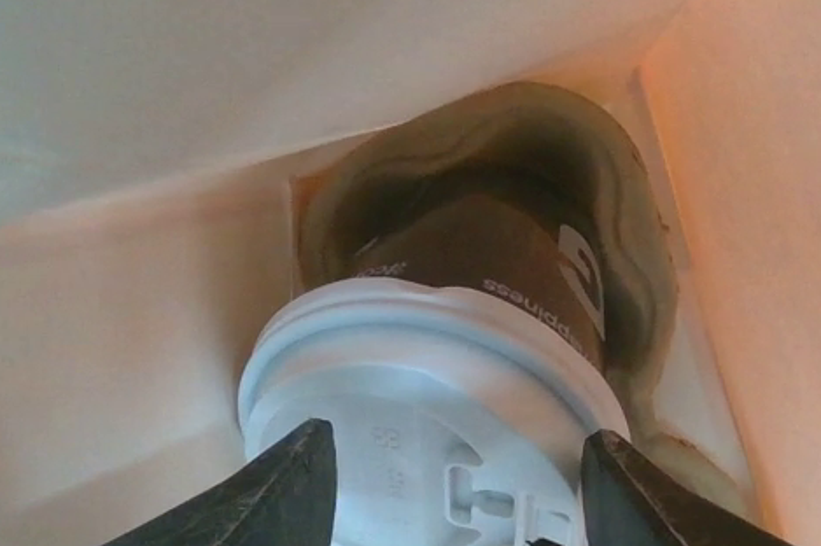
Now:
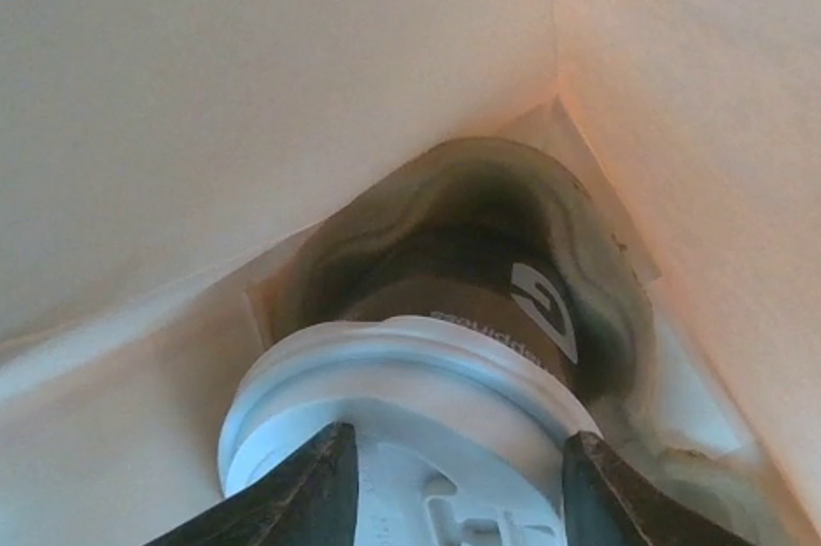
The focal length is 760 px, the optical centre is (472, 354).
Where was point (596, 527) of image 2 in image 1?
on the gripper
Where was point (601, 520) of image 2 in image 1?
on the gripper
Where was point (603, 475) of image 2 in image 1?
on the gripper
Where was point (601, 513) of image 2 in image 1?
on the gripper
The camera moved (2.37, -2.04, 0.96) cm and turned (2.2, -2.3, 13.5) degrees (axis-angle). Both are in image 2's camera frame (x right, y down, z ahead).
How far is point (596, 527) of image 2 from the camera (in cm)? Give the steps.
Same point in image 1: it moves with the camera, so can't triangulate
Estimated depth ≈ 10.6 cm
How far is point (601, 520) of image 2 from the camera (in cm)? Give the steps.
Same point in image 1: it moves with the camera, so can't triangulate
Estimated depth ≈ 10.2 cm
